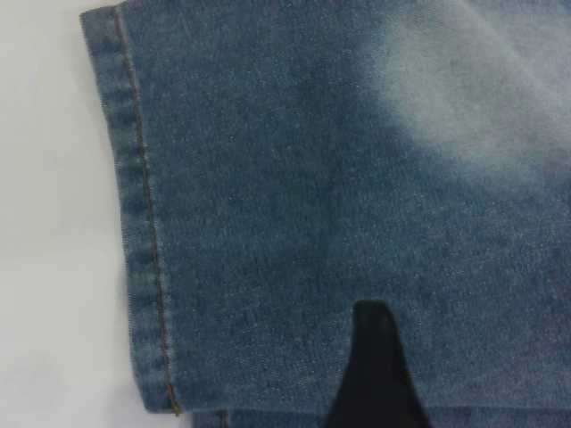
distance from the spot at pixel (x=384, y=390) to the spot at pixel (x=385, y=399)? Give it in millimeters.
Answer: It comes to 3 millimeters.
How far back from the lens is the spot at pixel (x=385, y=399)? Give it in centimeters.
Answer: Roughly 9 centimeters.
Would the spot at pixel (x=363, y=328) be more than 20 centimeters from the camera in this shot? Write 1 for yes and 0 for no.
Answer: 0
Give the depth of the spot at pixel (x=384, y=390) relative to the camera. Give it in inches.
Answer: It's 4 inches away.
